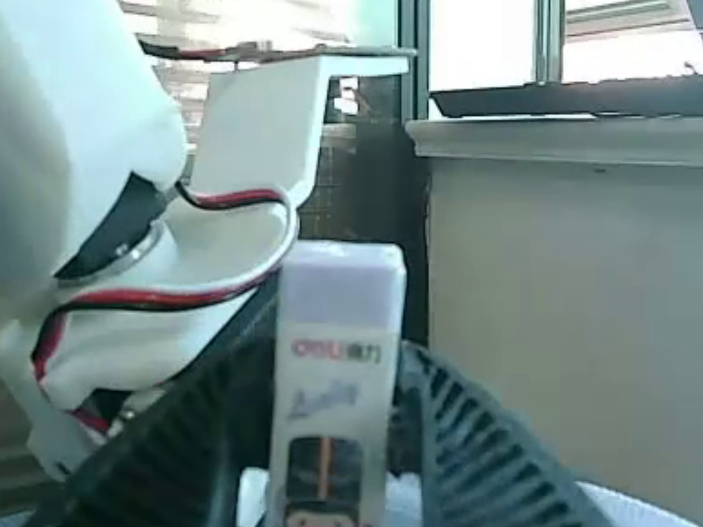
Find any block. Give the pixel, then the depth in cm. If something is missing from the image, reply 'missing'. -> <340, 387>, 11 centimetres
